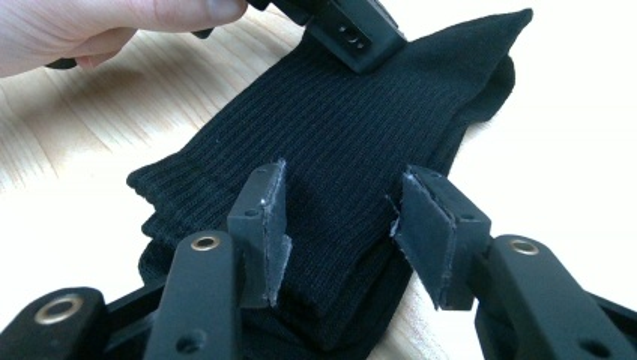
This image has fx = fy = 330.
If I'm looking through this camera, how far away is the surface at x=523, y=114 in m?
0.137
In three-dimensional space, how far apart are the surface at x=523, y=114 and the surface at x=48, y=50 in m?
0.191
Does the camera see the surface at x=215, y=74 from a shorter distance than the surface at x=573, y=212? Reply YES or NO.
NO
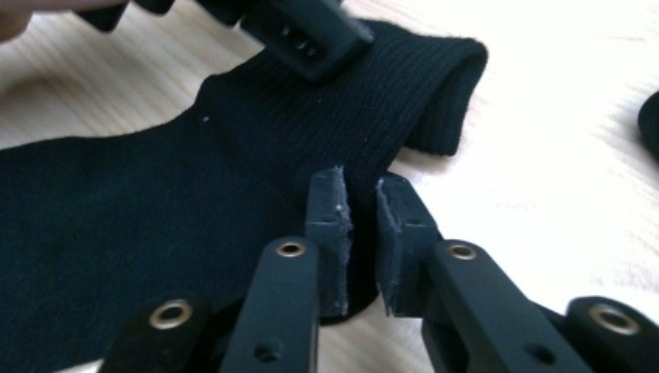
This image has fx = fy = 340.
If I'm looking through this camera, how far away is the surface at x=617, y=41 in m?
0.145
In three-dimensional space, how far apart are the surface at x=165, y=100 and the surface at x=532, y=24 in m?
0.166
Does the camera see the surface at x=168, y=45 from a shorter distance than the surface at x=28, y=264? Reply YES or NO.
NO
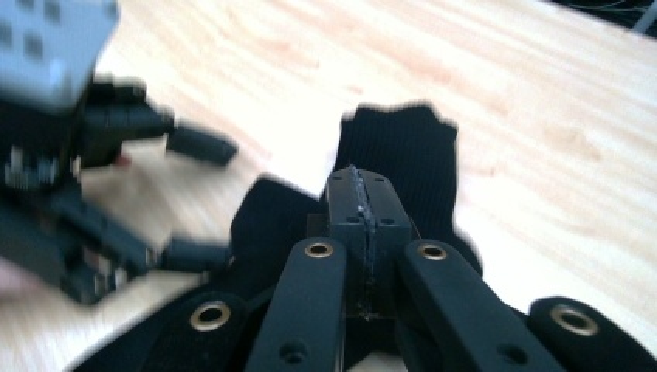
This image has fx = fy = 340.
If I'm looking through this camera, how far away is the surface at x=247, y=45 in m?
0.315
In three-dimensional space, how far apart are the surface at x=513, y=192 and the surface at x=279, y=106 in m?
0.179
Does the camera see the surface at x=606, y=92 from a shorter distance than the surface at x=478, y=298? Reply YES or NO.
NO
